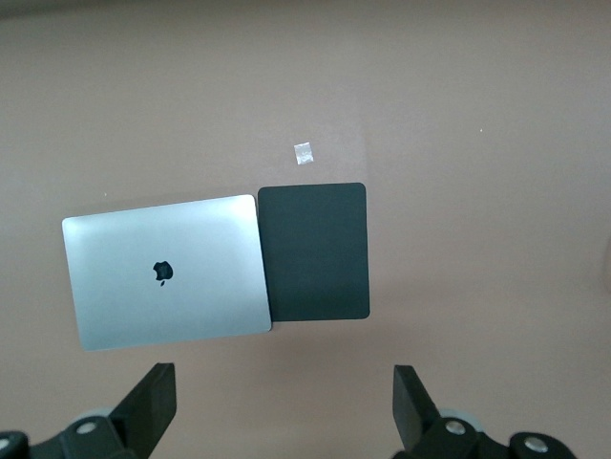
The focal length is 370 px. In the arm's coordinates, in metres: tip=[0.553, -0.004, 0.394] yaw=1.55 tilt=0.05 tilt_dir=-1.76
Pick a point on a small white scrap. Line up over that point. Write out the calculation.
Small white scrap: at (302, 150)
Spot straight below the gripper: (316, 253)
Error right in the image: about -0.018 m
Error up in the image: about 0.155 m
Image right, in the arm's axes = (cos(yaw), sin(yaw)) = (cos(1.55), sin(1.55)) = (0.021, 1.000)
Image up, in the arm's axes = (-sin(yaw), cos(yaw)) = (-1.000, 0.021)
Move = error right * image right + error up * image up = -0.018 * (0.021, 1.000) + 0.155 * (-1.000, 0.021) = (-0.155, -0.015) m
Target = tip + move = (0.553, -0.004) + (-0.155, -0.015) = (0.398, -0.019) m
Distance to move = sqrt((-0.155)^2 + (-0.015)^2) = 0.156 m
Lined up to begin with (within 0.02 m)? 0.156 >= 0.02, so no
